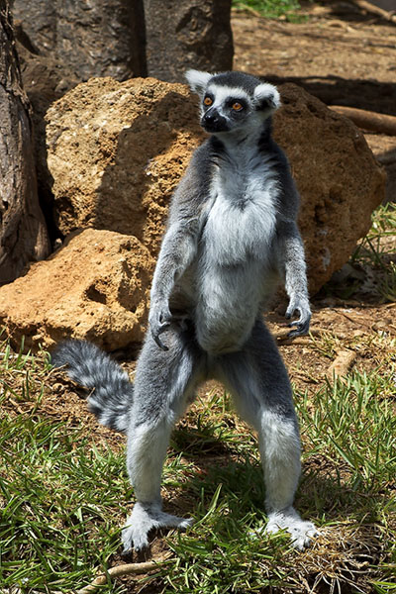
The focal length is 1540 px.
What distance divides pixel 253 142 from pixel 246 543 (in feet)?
6.16

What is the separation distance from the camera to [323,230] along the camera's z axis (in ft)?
38.7

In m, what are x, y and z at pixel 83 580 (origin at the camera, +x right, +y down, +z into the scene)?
(-0.51, 1.26, 6.87)

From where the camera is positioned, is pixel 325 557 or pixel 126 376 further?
pixel 126 376

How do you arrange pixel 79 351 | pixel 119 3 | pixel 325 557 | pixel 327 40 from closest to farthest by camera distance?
pixel 325 557
pixel 79 351
pixel 119 3
pixel 327 40

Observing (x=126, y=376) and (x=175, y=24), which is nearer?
(x=126, y=376)

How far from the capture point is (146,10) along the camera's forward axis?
14.5 meters

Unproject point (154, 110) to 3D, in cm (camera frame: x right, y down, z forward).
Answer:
(-32, -137, 1128)

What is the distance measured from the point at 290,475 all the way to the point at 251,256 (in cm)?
102

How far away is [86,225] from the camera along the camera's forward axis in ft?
37.1

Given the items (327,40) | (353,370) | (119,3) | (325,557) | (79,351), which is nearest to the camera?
(325,557)

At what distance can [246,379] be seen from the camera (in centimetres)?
721

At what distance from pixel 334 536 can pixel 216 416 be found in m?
2.11

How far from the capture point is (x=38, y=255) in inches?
432

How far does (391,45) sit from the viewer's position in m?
23.6

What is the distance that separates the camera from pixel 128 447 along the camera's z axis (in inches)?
278

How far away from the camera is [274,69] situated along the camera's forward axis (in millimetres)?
19812

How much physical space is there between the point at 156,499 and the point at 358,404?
6.96 ft

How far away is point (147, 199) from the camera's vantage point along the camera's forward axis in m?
11.1

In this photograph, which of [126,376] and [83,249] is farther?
[83,249]

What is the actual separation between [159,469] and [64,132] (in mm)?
4994

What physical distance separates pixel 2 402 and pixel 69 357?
514 millimetres

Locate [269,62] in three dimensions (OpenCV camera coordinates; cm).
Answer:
(95, -310, 2037)
